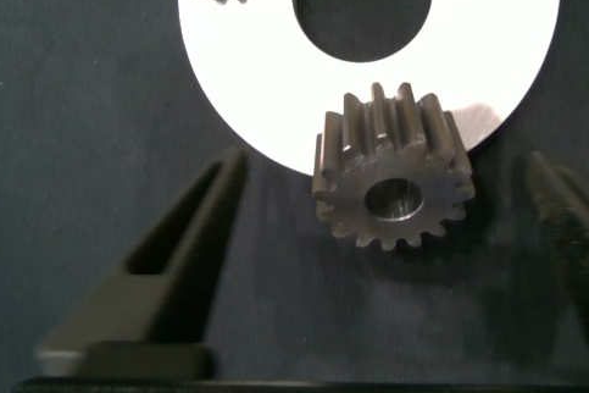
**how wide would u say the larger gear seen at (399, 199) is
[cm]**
about 4.1 centimeters

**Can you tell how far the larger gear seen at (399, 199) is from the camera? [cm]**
about 11.5 centimeters

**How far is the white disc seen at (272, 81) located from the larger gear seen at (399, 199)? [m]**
about 0.068 meters

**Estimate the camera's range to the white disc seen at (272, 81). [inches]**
about 5.8 inches

